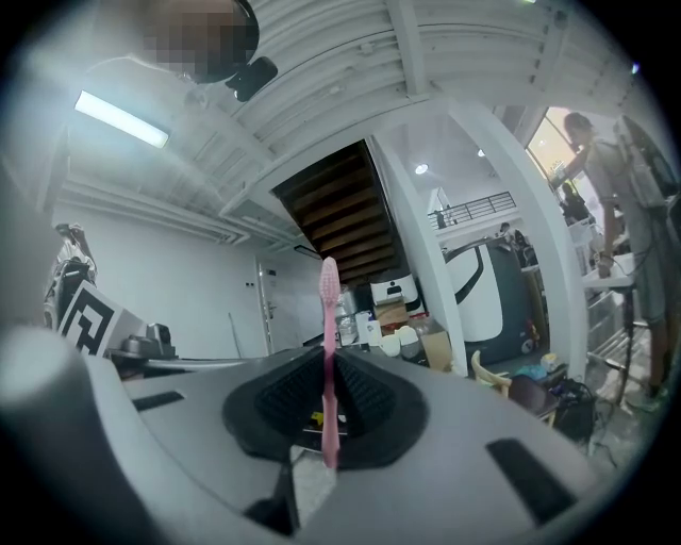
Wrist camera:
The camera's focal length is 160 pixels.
Depth reading at the spot at 235,325? Roughly is fine. Spell it out.
Answer: seven feet
Depth reading at the spot at 302,324? Roughly is fine. Spell it out.
Answer: twelve feet
Depth reading at the spot at 280,280? Roughly is fine. Spell it out.
Answer: eleven feet
Depth reading at the spot at 278,227? Roughly is fine. Spell it out.
Answer: ten feet
Depth reading at the spot at 447,219? Roughly is fine. Spell it out.
Answer: seventeen feet
Depth reading at the spot at 281,302? Roughly is fine. Spell it out.
Answer: eleven feet
